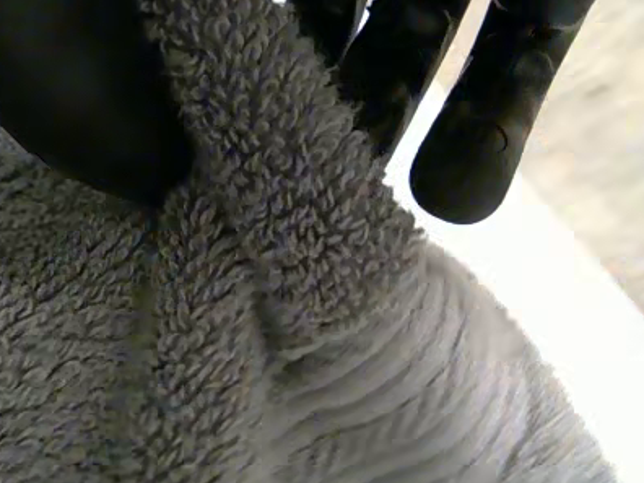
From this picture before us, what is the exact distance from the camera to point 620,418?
0.35 meters

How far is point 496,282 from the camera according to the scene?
0.40m

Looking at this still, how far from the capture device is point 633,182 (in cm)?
53.8

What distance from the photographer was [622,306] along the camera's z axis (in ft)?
1.64

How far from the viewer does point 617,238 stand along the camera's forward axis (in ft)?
1.77

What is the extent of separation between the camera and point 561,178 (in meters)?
0.58

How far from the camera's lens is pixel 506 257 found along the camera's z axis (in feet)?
1.44

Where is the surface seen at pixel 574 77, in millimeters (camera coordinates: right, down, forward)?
(222, -146, 586)

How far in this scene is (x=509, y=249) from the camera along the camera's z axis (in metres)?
0.45

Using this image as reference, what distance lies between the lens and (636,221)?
0.53 metres
